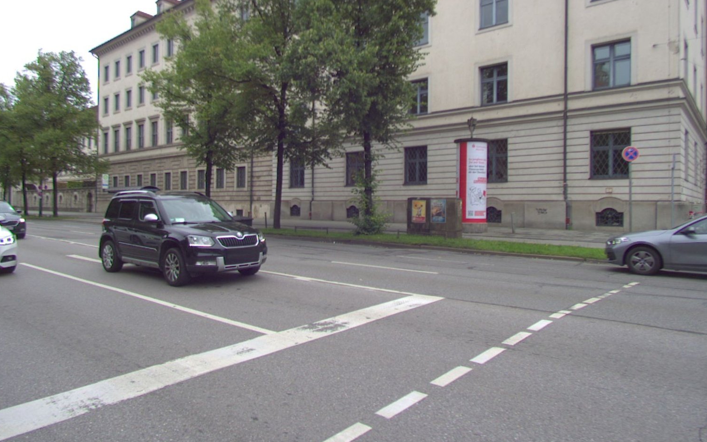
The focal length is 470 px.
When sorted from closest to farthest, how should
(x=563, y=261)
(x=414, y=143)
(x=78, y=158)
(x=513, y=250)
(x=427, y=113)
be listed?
(x=563, y=261) → (x=513, y=250) → (x=414, y=143) → (x=427, y=113) → (x=78, y=158)

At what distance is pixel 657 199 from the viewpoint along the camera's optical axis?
21.1 m

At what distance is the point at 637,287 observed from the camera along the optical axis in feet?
29.4

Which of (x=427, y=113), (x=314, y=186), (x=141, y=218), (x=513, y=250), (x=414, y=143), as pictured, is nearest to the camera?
(x=141, y=218)

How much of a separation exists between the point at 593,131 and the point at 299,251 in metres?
15.7

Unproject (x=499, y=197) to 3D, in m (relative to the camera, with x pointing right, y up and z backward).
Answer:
(7.73, 1.23, -25.44)

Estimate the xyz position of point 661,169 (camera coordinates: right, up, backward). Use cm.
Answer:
(1325, 215, -2095)

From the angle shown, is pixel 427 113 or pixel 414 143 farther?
pixel 427 113

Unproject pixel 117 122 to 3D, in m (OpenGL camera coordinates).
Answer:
(-28.14, 11.34, -54.01)

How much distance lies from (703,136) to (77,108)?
159ft

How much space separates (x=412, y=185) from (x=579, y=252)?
15.1 meters

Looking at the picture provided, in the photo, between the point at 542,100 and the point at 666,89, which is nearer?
the point at 666,89

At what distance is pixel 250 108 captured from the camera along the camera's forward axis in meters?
23.2

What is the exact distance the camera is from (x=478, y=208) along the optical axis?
2134 cm

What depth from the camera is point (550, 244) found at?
57.6ft

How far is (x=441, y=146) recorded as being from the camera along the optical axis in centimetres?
2747

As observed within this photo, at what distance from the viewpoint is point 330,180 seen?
32922 mm

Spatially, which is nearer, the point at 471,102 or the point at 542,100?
the point at 542,100

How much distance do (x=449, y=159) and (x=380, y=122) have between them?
29.2ft

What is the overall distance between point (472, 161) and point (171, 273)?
1605 cm

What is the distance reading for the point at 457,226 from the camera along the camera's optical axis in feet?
58.9

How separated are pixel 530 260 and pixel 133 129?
4924 centimetres

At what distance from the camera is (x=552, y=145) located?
23.7 m
